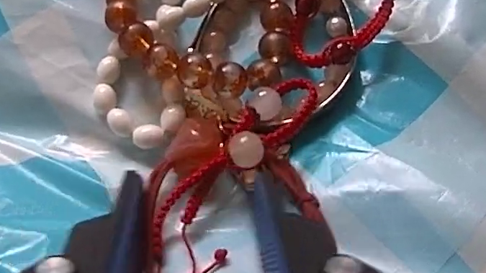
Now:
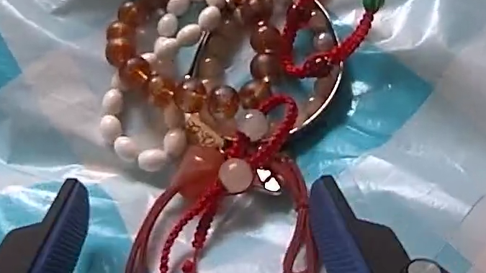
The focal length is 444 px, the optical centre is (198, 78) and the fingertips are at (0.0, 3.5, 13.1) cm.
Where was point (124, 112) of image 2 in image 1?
[120, 82]
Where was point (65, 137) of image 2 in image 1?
[53, 105]
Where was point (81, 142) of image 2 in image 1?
[70, 111]
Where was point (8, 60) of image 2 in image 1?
out of view
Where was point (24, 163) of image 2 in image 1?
[6, 130]
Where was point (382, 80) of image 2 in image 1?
[396, 71]
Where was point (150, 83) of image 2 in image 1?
[152, 53]
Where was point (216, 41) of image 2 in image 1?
[222, 14]
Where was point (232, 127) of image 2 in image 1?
[239, 106]
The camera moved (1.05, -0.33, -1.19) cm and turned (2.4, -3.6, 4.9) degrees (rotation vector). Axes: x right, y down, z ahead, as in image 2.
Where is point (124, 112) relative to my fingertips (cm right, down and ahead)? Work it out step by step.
Same point in image 1: (120, 82)
Lens distortion: small
With the camera's turn undone = (120, 82) rotated by (-2.4, 3.6, -4.9) degrees = (150, 106)
Disparity in x = 150 - 124 = 26 px
Pixels from centre = 150 - 198 = -48 px
Depth = (focal length × move right - pixels from centre × move ahead) / disparity = (444 × 1.05 - (-48) × (-1.19)) / 26 = (466.2 - 57.12) / 26 = 409.08 / 26 = 15.7 cm
Right of the camera = (x - centre x) × depth / focal length = (124 - 198) × 15.7 / 444 = -2.6 cm
Down from the camera = (y - centre y) × depth / focal length = (112 - 78) × 15.7 / 444 = 1.2 cm
From the fingertips = (right, down, depth) - fingertips = (-2.6, 1.2, 15.7) - (0.0, 3.5, 13.1) = (-2.6, -2.3, 2.6) cm
Is that point where the fingertips would close? no
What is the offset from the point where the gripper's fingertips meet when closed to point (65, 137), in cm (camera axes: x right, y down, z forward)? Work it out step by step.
Same point in image 1: (53, 105)
Lens distortion: small
With the camera's turn undone = (53, 105) rotated by (-2.4, 3.6, -4.9) degrees = (86, 134)
Disparity in x = 86 - 65 = 21 px
Pixels from centre = 86 - 198 = -112 px
Depth = (focal length × move right - pixels from centre × move ahead) / disparity = (444 × 1.05 - (-112) × (-1.19)) / 21 = (466.2 - 133.28) / 21 = 332.92 / 21 = 15.9 cm
Right of the camera ≈ -4.9 cm
Down from the camera ≈ 2.2 cm
From the fingertips = (right, down, depth) - fingertips = (-4.9, 2.2, 15.9) - (0.0, 3.5, 13.1) = (-4.9, -1.3, 2.8) cm
Is that point where the fingertips would close? no
